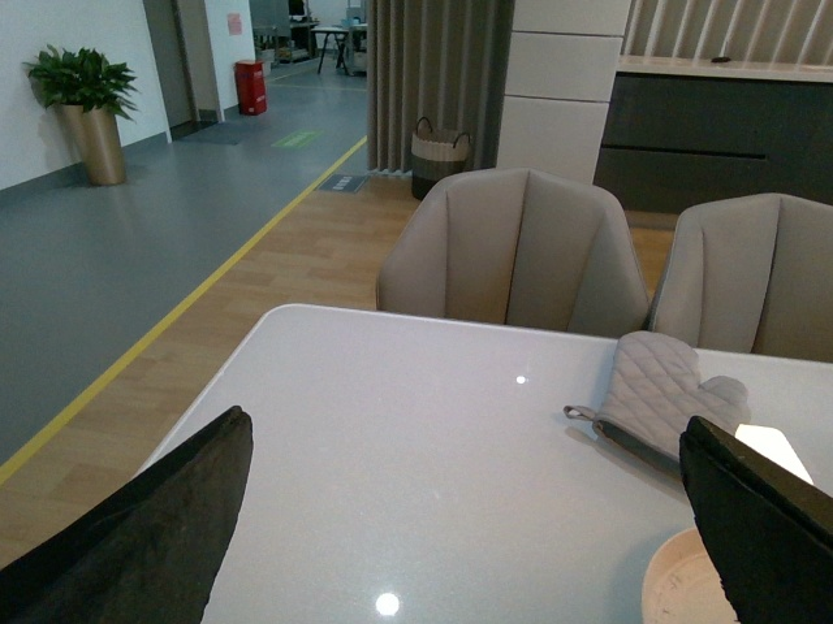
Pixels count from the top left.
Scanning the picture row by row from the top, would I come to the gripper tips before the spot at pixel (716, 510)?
Yes.
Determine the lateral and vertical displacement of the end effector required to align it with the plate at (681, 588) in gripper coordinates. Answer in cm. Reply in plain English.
In the tool frame, pointing the fingers straight at the plate at (681, 588) calls for a shift of 21.0 centimetres right and 33.5 centimetres down.
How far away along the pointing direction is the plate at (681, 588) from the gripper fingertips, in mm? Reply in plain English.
The plate at (681, 588) lies ahead of the gripper tips, along the gripper axis, by 179 millimetres.
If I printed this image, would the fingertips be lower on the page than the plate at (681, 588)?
No.
